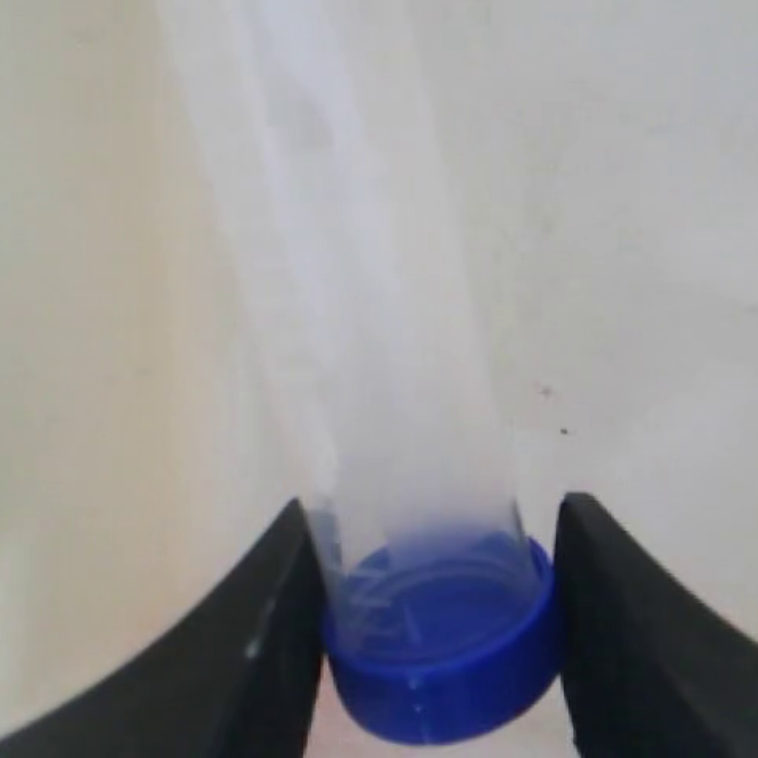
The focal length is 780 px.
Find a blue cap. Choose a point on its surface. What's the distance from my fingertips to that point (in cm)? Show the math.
Where the fingertips would meet: pixel (434, 552), depth ≈ 12.0 cm
Blue cap: pixel (431, 695), depth ≈ 8.8 cm
Forward = object depth - fingertip depth = 8.8 - 12.0 = -3.2 cm
Right of the fingertips ≈ 0.0 cm
Down from the fingertips ≈ 0.7 cm
Straight-line distance = sqrt(forward^2 + right^2 + down^2) = sqrt((-3.2)^2 + 0.0^2 + 0.7^2) = 3.3 cm
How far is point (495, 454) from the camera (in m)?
0.15
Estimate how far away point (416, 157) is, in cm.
13.8
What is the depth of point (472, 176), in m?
0.14
